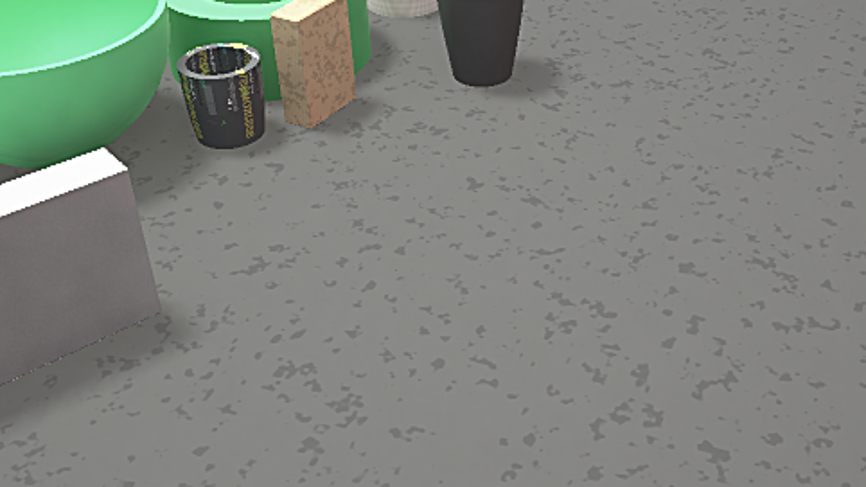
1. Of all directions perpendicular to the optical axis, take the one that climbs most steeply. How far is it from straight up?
35°
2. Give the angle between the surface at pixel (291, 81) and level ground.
90°
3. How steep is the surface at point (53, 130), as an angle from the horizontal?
66°
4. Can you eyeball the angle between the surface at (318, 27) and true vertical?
0°
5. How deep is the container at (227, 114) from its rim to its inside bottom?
0.037 m
